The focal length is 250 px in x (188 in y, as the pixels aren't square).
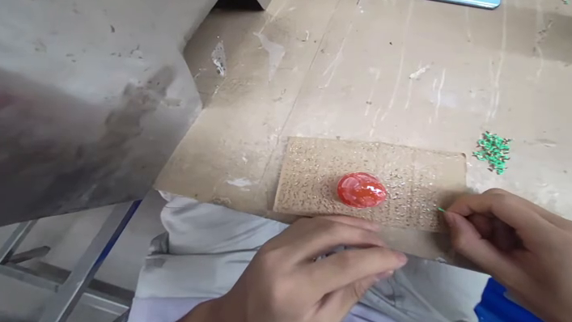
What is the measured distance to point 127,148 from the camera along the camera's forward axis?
0.593ft

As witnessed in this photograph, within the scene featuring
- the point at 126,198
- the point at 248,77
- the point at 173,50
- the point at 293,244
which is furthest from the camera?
the point at 248,77

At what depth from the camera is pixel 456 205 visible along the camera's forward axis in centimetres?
21.1

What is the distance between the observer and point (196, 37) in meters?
0.246

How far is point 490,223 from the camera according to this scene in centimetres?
21.1

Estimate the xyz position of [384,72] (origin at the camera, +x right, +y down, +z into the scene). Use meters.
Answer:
(0.101, -0.119, 0.235)

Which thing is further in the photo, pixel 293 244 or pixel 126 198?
pixel 126 198

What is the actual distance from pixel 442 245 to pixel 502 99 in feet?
0.621

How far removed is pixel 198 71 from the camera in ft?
0.804

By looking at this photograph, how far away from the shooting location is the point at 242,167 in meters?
0.240

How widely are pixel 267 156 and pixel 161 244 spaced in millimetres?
258

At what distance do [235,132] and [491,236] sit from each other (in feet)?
0.780

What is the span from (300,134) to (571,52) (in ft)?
1.015

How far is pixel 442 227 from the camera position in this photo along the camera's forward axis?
0.741 feet

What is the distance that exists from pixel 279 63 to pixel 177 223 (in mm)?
291

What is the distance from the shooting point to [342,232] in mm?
188

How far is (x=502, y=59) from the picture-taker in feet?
0.748

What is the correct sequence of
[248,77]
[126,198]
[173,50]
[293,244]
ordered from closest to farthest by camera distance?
[173,50] < [293,244] < [126,198] < [248,77]

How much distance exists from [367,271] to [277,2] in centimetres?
33.1

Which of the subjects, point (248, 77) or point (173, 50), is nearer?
point (173, 50)

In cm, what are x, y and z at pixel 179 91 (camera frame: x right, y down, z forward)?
(-8.3, -7.2, 19.0)

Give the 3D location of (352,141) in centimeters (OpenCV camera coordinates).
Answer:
(6.1, -2.4, 23.1)
